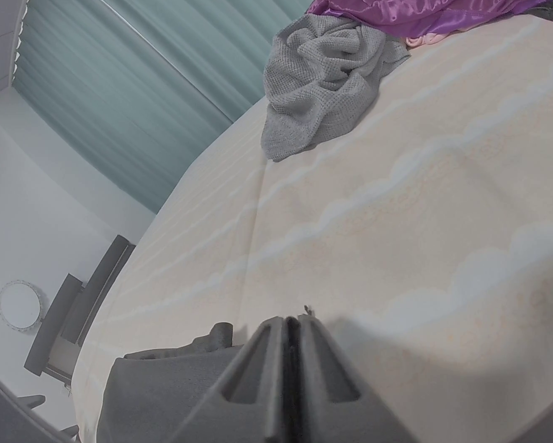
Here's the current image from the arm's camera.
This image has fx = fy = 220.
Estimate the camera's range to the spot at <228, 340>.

Looks like 12.6 cm.

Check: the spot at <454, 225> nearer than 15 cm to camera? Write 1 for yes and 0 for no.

1

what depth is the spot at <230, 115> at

The camera is 148.9 cm from the spot at <230, 115>.

